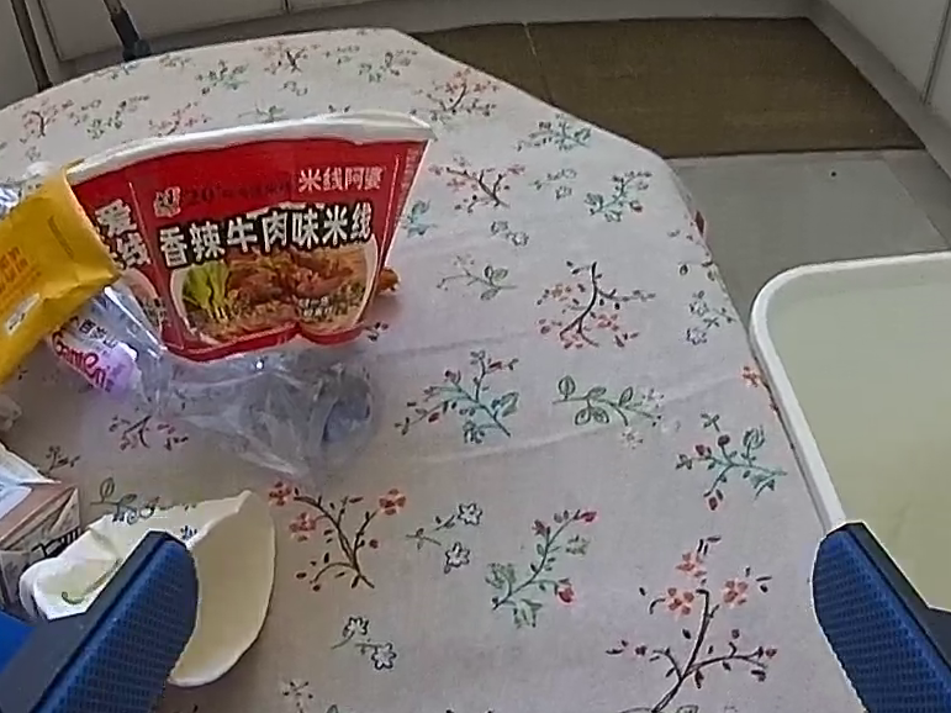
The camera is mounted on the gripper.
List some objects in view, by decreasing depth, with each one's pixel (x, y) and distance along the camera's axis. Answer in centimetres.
brown floor mat: [674, 88]; 98.5 cm
red instant noodle package: [230, 242]; 26.0 cm

